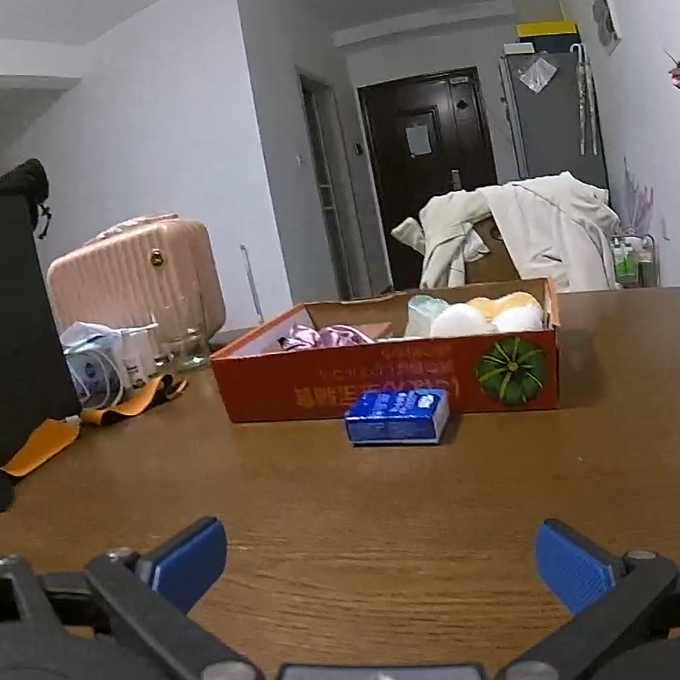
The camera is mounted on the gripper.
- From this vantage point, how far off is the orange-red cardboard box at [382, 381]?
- Roughly 448 millimeters.
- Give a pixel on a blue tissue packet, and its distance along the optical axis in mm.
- [397, 416], 398 millimeters
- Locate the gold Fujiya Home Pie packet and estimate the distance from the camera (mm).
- I don't see a gold Fujiya Home Pie packet.
